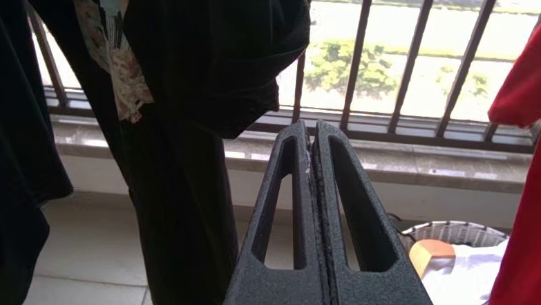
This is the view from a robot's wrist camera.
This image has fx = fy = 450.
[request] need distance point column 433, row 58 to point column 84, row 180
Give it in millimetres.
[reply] 1050 mm
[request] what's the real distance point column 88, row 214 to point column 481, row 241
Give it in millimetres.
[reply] 1151 mm
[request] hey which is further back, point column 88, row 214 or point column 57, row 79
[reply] Point column 88, row 214
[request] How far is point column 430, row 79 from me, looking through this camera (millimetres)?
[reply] 1153 mm
